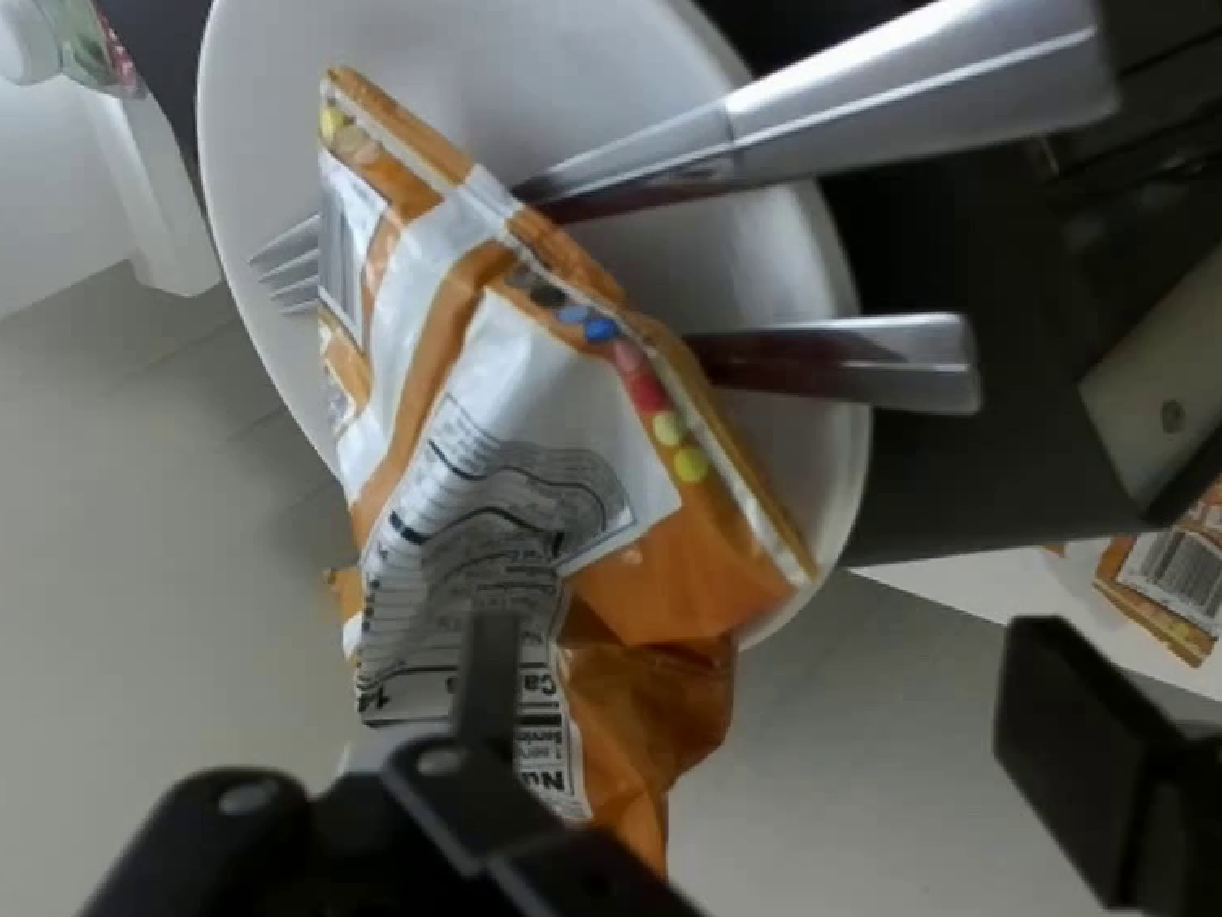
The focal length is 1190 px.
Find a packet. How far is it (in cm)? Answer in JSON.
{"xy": [558, 496], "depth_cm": 21.1}
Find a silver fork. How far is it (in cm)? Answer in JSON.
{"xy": [975, 73], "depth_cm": 14.9}
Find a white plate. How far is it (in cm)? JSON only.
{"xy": [543, 46], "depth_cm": 19.9}
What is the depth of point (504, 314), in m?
0.20
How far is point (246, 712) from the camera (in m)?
0.95
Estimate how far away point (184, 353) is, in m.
0.83
